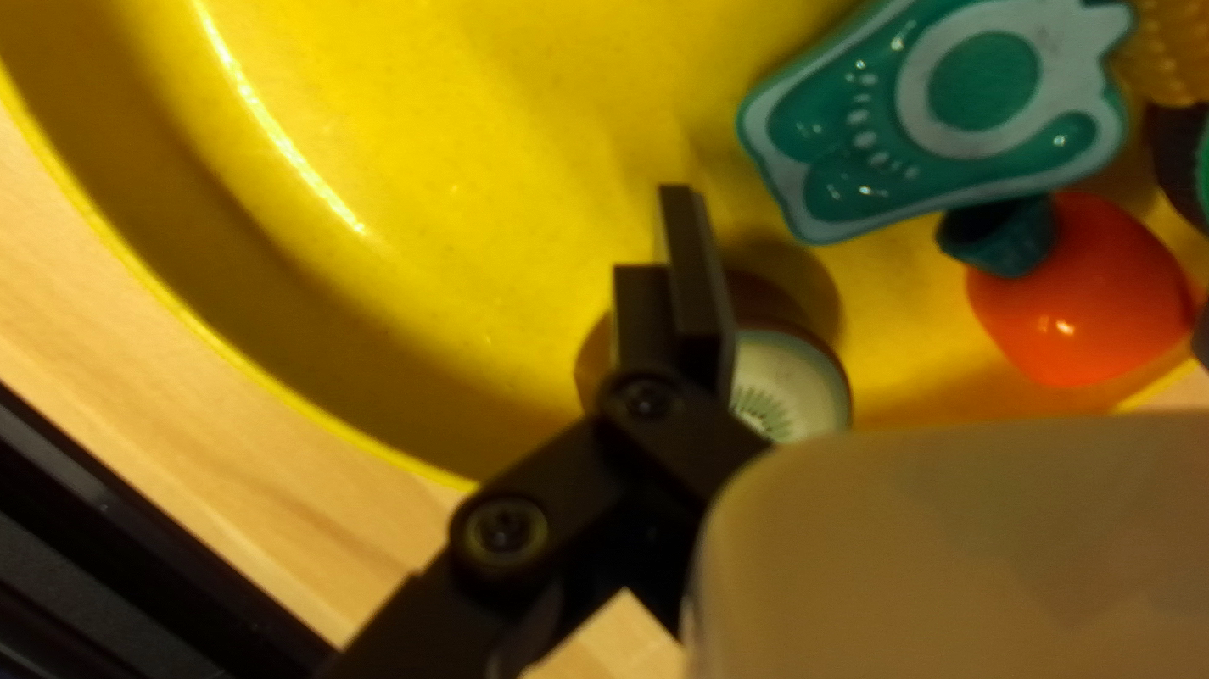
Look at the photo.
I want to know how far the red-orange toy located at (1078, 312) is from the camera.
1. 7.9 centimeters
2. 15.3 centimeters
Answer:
2. 15.3 centimeters
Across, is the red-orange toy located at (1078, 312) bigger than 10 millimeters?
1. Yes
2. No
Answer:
1. Yes
